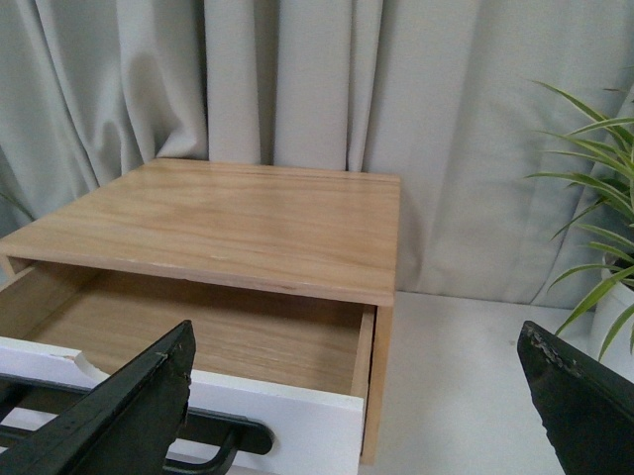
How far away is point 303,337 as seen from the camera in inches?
14.27

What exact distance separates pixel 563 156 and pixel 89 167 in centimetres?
65.1

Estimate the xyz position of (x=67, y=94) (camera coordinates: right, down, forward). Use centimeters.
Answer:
(-33.2, -19.7, 52.0)

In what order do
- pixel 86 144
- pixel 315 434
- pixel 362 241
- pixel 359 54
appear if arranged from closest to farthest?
pixel 315 434
pixel 362 241
pixel 359 54
pixel 86 144

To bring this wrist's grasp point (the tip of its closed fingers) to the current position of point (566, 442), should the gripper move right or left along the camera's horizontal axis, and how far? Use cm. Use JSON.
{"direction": "right", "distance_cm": 4.4}

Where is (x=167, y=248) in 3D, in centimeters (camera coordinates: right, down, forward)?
(-13.0, 0.6, 34.1)

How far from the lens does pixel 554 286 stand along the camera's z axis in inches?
22.65

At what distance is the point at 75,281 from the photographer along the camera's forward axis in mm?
416

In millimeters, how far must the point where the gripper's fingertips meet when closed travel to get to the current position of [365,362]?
180

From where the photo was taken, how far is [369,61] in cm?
44.5

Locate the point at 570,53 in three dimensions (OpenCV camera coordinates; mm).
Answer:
(280, -209, 433)

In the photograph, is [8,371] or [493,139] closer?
[8,371]

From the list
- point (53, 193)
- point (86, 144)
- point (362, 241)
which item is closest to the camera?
point (362, 241)

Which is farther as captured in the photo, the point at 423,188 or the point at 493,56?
the point at 423,188

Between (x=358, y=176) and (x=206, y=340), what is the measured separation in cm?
27.5

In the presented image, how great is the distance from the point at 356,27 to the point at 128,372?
0.449 meters

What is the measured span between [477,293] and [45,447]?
624mm

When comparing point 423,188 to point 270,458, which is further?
point 423,188

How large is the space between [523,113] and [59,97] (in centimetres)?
60.7

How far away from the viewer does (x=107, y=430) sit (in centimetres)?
6.5

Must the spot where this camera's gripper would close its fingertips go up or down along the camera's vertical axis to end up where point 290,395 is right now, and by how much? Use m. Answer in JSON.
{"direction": "down", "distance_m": 0.063}

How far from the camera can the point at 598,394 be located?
0.073 meters

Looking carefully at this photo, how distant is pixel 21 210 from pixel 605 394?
876mm

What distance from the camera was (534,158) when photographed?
0.497 m

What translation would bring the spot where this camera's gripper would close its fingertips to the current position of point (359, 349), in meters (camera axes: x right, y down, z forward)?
(0.021, 0.053, 0.176)

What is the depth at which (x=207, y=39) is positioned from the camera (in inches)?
18.60

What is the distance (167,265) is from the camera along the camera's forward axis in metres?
0.317
